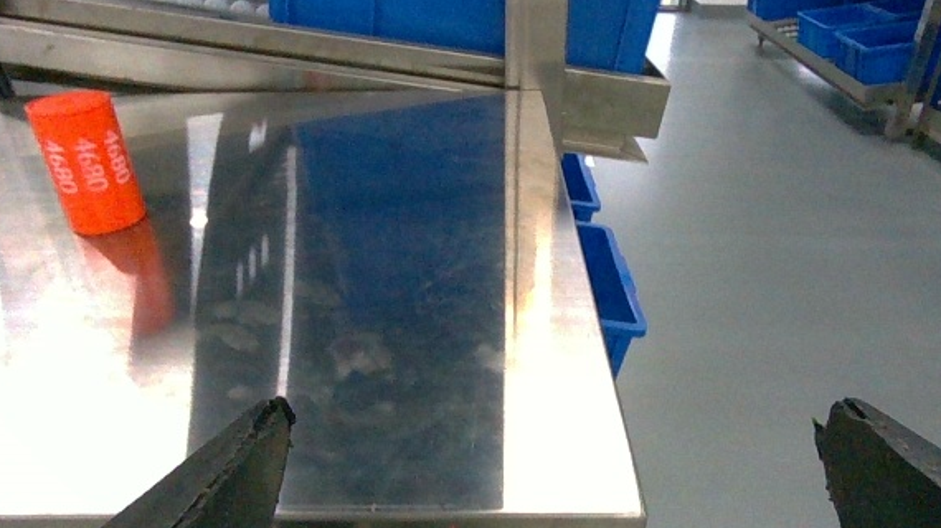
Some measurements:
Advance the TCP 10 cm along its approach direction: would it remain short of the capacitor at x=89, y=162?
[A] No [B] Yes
B
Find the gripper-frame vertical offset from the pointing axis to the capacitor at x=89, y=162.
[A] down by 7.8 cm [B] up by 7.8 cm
A
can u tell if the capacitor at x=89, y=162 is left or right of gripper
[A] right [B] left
B
